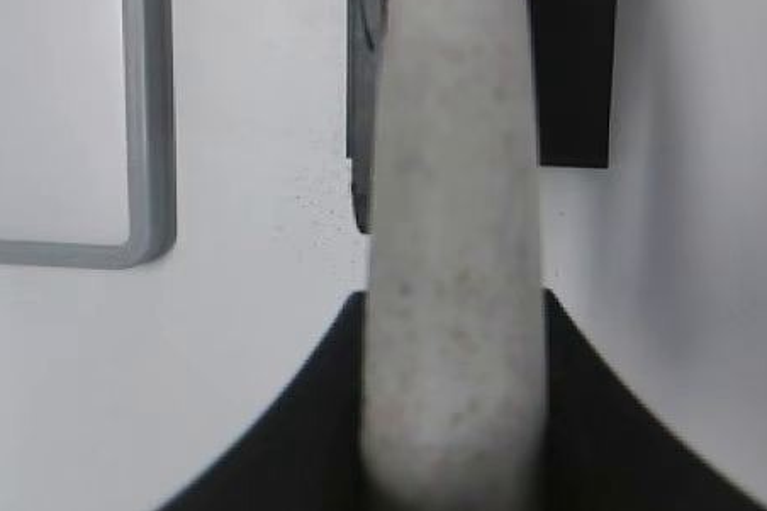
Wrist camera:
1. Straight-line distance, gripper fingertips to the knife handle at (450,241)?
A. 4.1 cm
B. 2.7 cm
A.
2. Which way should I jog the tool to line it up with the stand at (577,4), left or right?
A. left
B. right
B.
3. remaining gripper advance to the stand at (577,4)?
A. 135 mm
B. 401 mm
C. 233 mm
A.
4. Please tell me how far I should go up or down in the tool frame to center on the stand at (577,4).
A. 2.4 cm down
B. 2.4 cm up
B.
